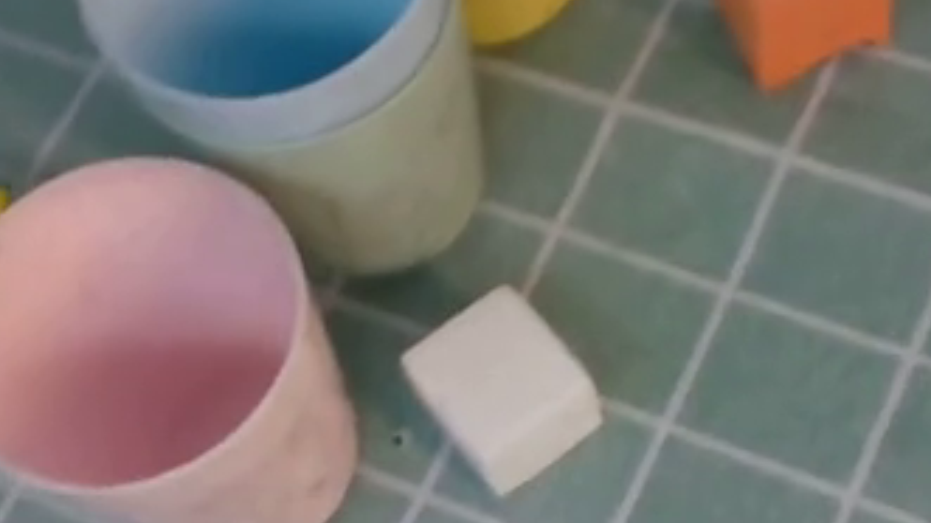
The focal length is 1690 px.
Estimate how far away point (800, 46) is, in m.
0.434
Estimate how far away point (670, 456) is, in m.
0.409
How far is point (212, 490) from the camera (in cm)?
34.4
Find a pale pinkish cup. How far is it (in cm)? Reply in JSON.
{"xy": [133, 347], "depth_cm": 38.7}
